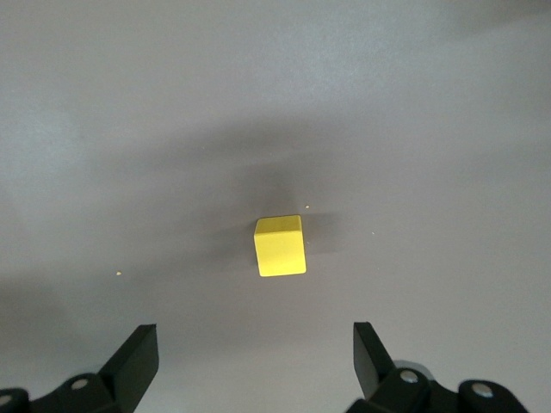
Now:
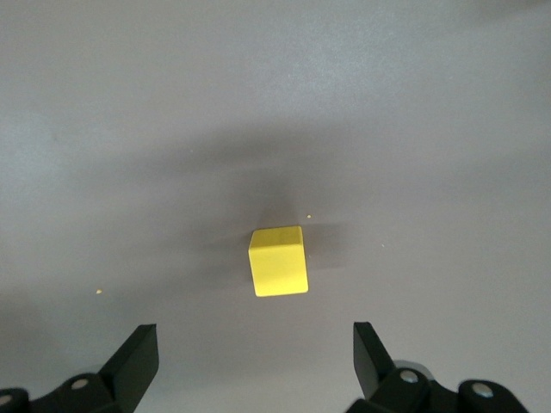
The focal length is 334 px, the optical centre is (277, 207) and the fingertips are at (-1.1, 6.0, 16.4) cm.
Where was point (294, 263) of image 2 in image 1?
[294, 248]
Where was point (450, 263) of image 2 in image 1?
[437, 251]
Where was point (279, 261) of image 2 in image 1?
[280, 245]
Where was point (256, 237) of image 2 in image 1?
[260, 225]
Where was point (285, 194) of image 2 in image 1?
[286, 186]
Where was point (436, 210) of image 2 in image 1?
[422, 202]
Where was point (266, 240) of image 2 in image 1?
[269, 227]
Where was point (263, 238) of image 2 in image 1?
[266, 226]
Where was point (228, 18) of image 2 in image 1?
[237, 31]
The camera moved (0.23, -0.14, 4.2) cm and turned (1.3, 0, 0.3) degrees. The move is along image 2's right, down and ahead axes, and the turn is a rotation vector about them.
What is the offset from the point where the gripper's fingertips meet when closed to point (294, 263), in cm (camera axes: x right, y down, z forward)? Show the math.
Match in image 1: (294, 248)
Lens distortion: small
Without the rotation = (294, 248) rotated by (-1.3, 0, -0.3) degrees = (294, 256)
Disparity in y = 256 - 263 = -7 px, too small to triangulate
Depth by eye ≈ 30.4 cm
Right of the camera = (x - centre x) · depth / focal length = (294 - 277) · 30.4 / 334 = 1.5 cm
Down from the camera = (y - centre y) · depth / focal length = (263 - 207) · 30.4 / 334 = 5.1 cm
From the fingertips = (right, down, depth) - fingertips = (1.5, 5.1, 30.4) - (-1.1, 6.0, 16.4) = (2.6, -0.9, 14.0) cm
Between the fingers? no
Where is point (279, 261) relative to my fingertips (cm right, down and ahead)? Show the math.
Match in image 1: (280, 245)
Lens distortion: small
Without the rotation = (280, 245) rotated by (-1.3, 0, -0.3) degrees = (280, 253)
Disparity in y = 253 - 261 = -8 px, too small to triangulate
Depth by eye ≈ 30.5 cm
Right of the camera = (x - centre x) · depth / focal length = (279 - 277) · 30.5 / 334 = 0.2 cm
Down from the camera = (y - centre y) · depth / focal length = (261 - 207) · 30.5 / 334 = 4.9 cm
From the fingertips = (right, down, depth) - fingertips = (0.2, 4.9, 30.5) - (-1.1, 6.0, 16.4) = (1.3, -1.1, 14.1) cm
Between the fingers? no
